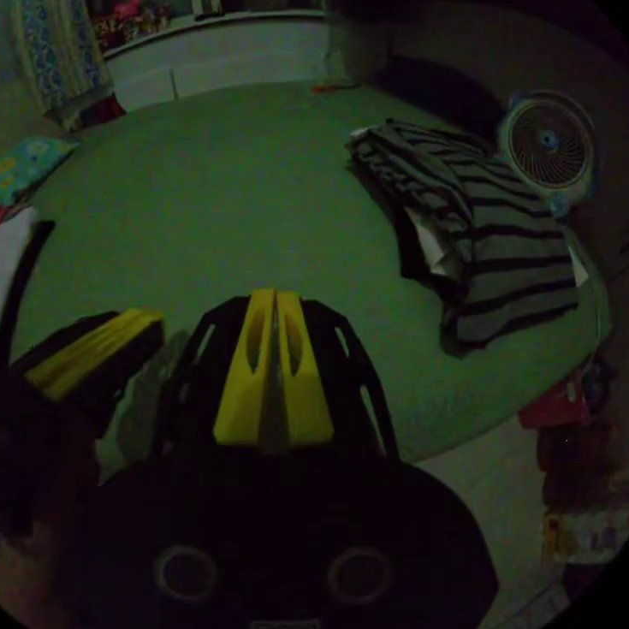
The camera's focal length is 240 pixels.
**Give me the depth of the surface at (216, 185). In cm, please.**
40.5 cm

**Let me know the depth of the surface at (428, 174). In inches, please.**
13.0 in

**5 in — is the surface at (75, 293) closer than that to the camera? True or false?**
false

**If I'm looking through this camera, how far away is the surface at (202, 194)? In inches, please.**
15.3 in

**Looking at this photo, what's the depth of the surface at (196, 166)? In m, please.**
0.448 m

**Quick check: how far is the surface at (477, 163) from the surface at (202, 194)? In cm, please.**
51.7 cm

